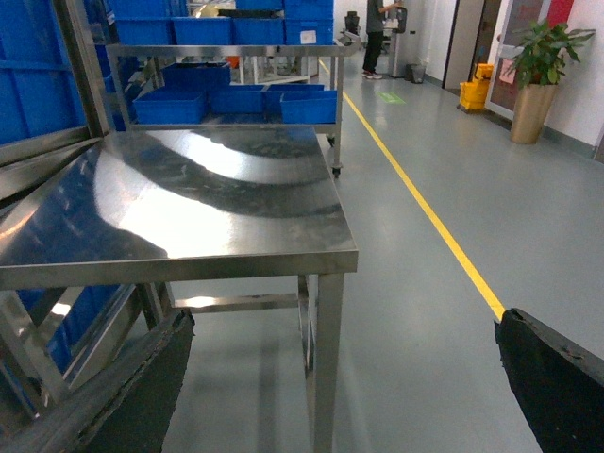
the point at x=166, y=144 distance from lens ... 909 mm
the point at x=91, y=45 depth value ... 904 mm
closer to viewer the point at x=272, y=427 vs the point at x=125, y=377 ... The point at x=125, y=377
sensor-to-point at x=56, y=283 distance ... 491 mm
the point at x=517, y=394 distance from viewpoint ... 92 mm
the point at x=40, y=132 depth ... 846 mm
